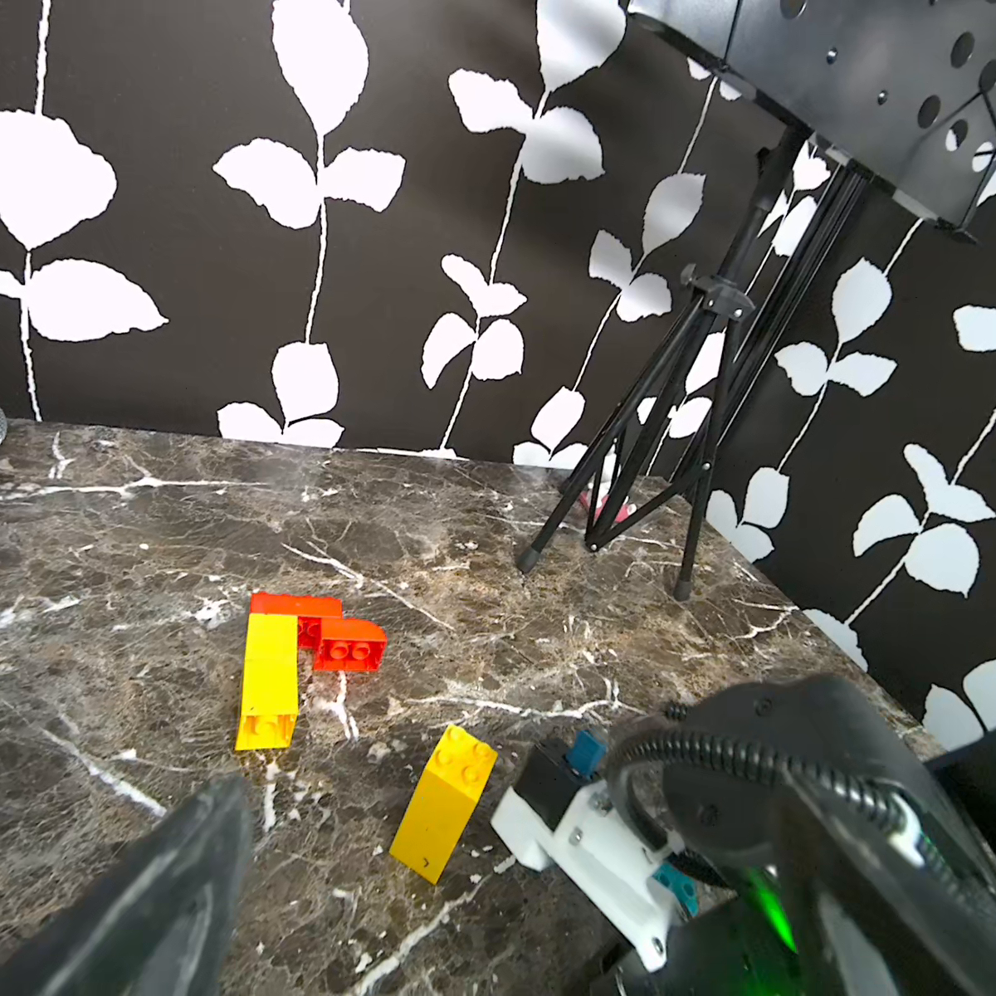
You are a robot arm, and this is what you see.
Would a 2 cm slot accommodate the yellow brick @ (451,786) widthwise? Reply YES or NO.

NO

